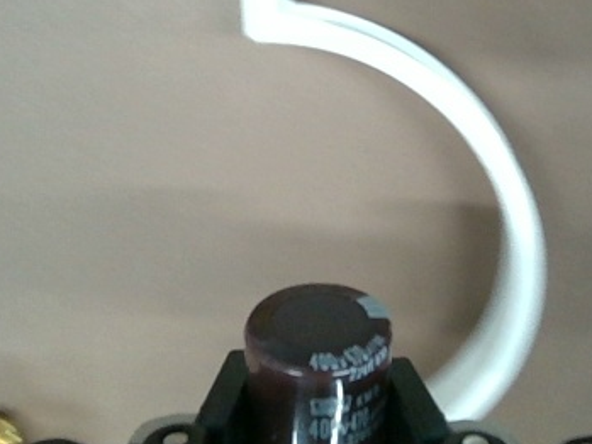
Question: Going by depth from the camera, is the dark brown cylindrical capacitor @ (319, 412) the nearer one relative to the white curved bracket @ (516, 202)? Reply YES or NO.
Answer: YES.

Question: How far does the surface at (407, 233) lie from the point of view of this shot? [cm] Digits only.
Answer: 22.3

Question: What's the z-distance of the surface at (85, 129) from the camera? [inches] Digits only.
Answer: 9.0

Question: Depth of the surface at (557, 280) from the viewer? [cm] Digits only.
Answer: 21.9

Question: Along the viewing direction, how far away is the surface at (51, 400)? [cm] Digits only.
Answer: 28.0

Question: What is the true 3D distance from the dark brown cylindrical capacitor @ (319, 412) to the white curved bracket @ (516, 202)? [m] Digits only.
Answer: 0.093

